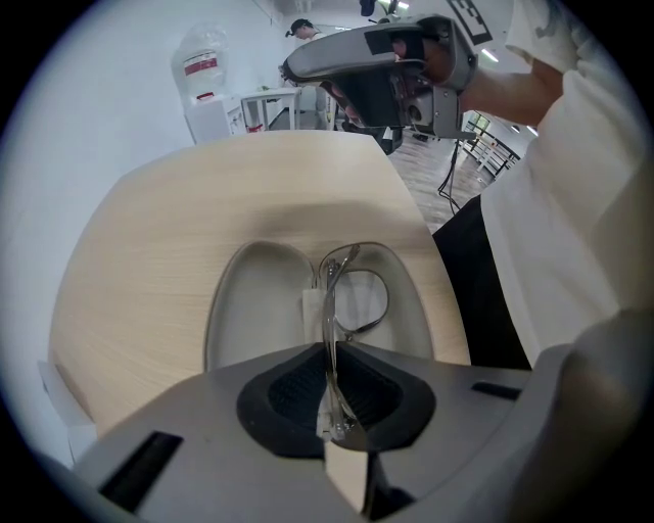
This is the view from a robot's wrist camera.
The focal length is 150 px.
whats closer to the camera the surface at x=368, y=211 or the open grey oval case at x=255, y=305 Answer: open grey oval case at x=255, y=305
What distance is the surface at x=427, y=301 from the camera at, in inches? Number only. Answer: 6.2
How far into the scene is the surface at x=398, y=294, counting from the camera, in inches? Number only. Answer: 6.2
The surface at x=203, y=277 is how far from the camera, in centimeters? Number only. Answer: 15.0
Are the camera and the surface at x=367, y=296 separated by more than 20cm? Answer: no
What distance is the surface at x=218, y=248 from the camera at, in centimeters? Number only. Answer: 16.8
